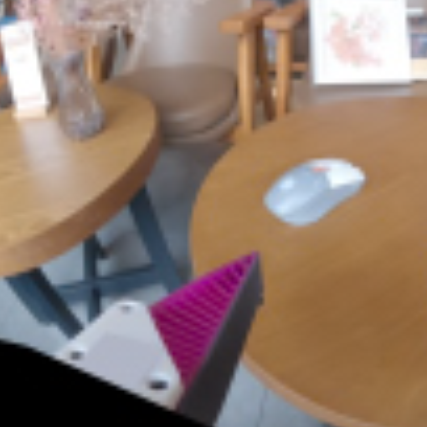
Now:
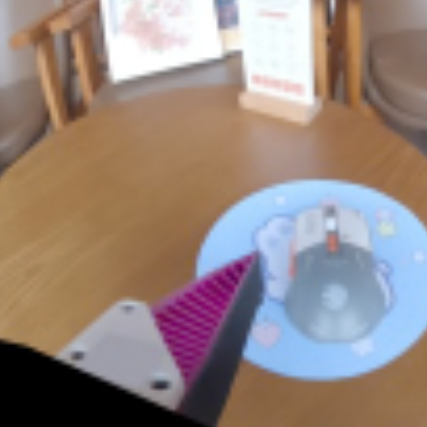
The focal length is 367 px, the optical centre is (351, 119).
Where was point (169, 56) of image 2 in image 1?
[365, 72]
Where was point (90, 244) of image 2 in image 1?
[387, 188]
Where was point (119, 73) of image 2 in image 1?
[321, 77]
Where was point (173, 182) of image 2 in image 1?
out of view
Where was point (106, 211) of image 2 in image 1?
[393, 168]
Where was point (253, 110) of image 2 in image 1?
out of view
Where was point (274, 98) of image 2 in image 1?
out of view
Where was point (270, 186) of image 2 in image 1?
out of view
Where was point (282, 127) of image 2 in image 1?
out of view
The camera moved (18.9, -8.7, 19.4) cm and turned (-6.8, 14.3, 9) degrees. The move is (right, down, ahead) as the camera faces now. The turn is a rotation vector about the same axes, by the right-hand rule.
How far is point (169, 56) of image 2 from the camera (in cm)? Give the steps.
Same point in image 1: (365, 72)
Lens distortion: too large to triangulate
Estimated depth ≈ 77.9 cm
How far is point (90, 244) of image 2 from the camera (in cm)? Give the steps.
Same point in image 1: (387, 188)
Lens distortion: too large to triangulate
Estimated depth ≈ 26.7 cm
